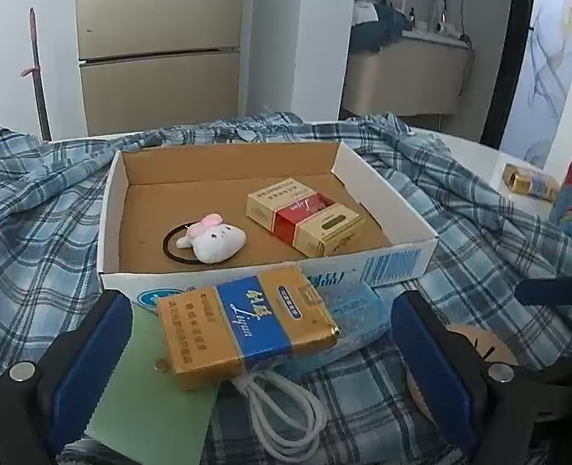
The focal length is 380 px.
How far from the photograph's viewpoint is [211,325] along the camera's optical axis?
18.7 centimetres

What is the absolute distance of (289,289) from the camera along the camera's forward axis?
0.691ft

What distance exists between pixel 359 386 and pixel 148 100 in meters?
1.113

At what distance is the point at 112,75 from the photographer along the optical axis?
3.215ft

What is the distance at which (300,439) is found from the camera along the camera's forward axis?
16.3 centimetres

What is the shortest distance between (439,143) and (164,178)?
0.349 metres

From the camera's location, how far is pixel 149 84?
3.442 ft

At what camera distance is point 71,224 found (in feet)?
0.969

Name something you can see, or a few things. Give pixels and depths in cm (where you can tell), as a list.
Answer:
- plush bunny hair tie [215,239]
- small gold box [528,180]: 43.4 cm
- open cardboard box [397,263]: 26.9 cm
- green sponge [153,409]: 15.6 cm
- white cable [293,415]
- blue cloth [360,311]: 22.7 cm

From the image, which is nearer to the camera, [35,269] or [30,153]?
[35,269]

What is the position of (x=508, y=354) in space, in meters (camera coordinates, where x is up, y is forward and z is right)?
(-0.085, 0.210, 0.149)

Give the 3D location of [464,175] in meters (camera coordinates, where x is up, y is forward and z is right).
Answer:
(0.058, 0.371, 0.194)

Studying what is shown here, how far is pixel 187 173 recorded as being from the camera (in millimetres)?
367

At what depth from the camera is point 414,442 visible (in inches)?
6.99

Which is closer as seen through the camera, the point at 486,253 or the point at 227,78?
the point at 486,253

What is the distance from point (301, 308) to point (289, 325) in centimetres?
1.4

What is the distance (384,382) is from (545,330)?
15.5 cm

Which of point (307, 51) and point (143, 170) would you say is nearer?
point (143, 170)
